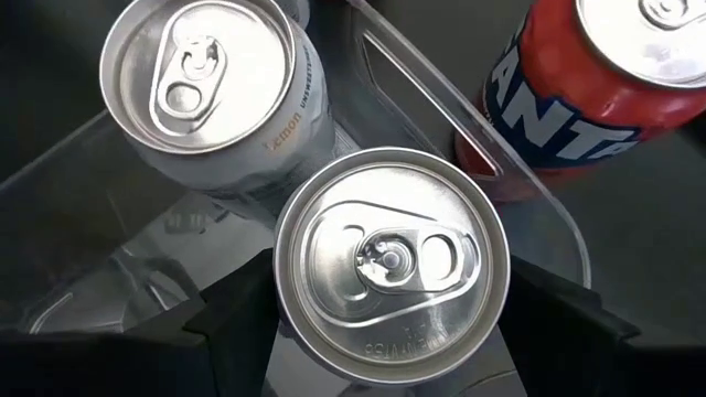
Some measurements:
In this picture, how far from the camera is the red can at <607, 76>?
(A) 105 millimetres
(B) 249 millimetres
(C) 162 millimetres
A

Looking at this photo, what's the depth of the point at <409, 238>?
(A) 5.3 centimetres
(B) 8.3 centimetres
B

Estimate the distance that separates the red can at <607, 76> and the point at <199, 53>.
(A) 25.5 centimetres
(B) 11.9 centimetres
B

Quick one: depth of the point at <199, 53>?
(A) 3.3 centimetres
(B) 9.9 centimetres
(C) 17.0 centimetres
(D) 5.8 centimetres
B

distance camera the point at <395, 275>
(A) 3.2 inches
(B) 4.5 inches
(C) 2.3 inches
A

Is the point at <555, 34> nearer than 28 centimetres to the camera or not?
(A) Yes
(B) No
A

